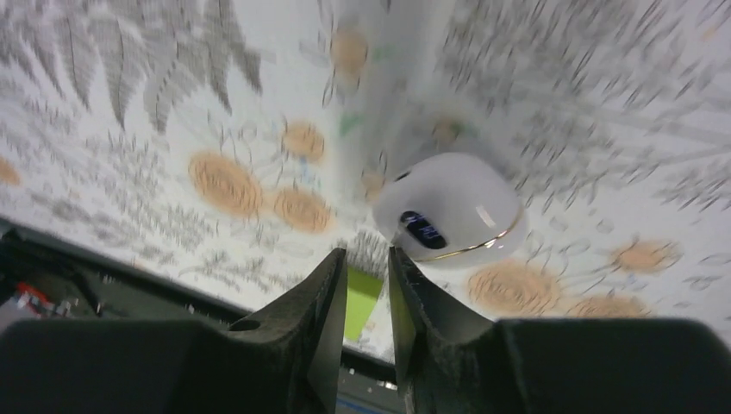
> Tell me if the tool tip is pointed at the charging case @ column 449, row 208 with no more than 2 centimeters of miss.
No
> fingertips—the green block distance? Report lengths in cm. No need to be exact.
Roughly 5 centimeters
